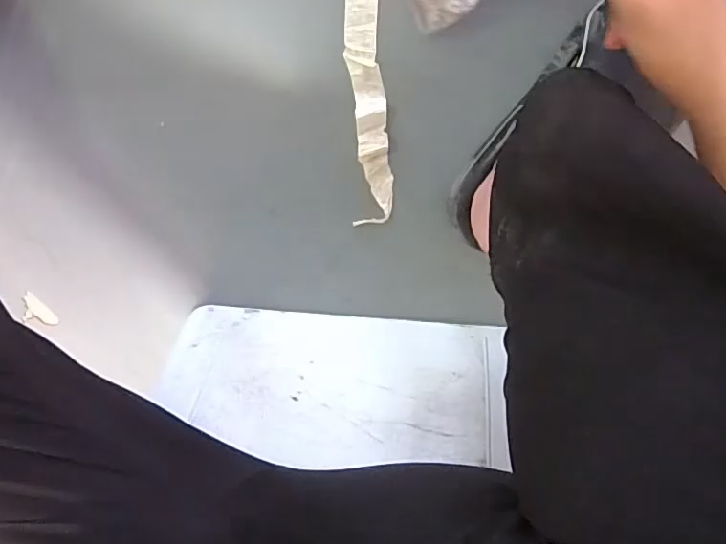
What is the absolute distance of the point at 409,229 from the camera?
54.2cm

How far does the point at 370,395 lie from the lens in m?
0.534

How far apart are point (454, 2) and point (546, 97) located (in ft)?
0.356

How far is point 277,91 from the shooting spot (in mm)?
479

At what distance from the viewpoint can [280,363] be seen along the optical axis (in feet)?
1.852

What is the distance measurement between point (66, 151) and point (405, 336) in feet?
1.296

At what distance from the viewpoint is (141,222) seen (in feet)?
1.906

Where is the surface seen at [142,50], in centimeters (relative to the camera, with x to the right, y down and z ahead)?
(-18.9, -19.6, 46.4)

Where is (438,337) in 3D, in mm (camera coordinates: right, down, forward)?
(77, 66, 590)

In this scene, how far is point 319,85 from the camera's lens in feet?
1.542

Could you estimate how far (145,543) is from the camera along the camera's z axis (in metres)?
0.324

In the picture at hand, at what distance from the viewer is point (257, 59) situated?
46.3 centimetres

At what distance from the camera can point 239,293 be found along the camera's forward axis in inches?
24.63

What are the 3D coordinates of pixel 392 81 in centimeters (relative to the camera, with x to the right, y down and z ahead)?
(2.7, -15.4, 46.3)
